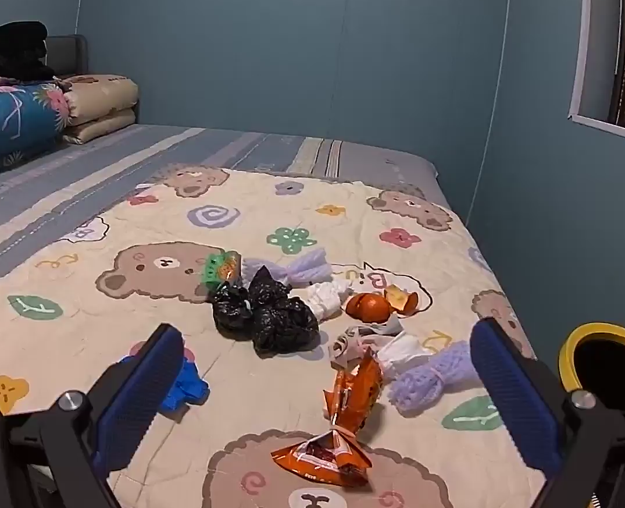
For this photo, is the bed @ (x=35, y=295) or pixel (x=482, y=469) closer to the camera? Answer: Pixel (x=482, y=469)
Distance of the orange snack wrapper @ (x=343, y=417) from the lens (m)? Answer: About 0.301 meters
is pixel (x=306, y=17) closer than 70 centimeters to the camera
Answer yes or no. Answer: No
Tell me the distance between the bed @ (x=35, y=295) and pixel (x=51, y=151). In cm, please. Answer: About 128.6 centimeters
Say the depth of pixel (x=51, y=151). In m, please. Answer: About 1.295 meters
